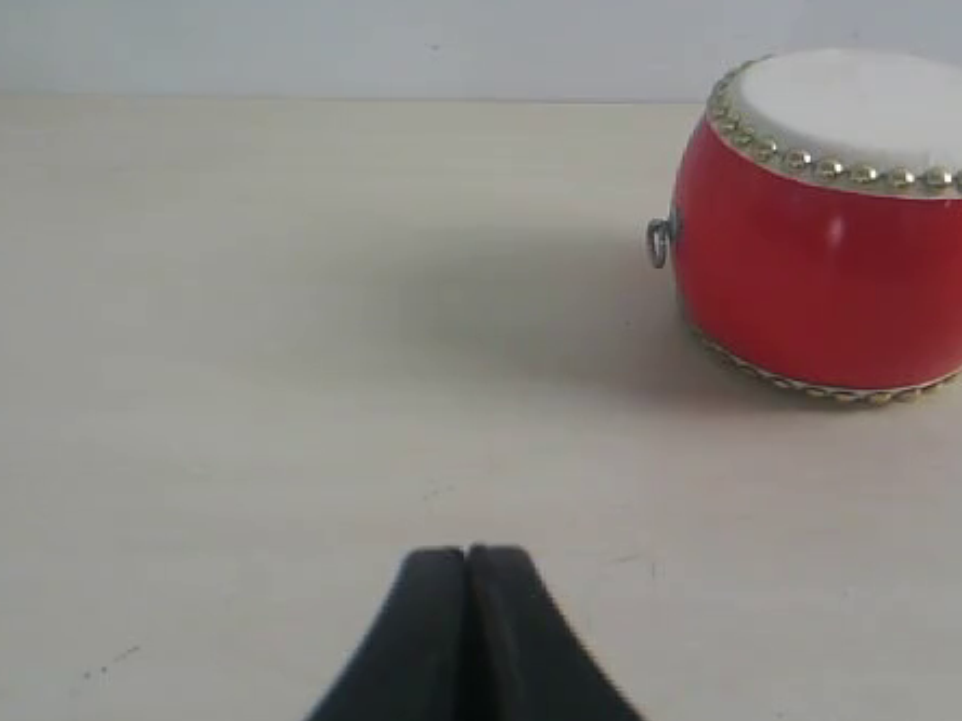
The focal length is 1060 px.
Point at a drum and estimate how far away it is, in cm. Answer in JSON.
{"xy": [852, 232], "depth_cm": 37.0}
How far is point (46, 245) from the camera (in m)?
0.521
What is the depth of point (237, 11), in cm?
63.9
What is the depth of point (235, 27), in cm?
64.4
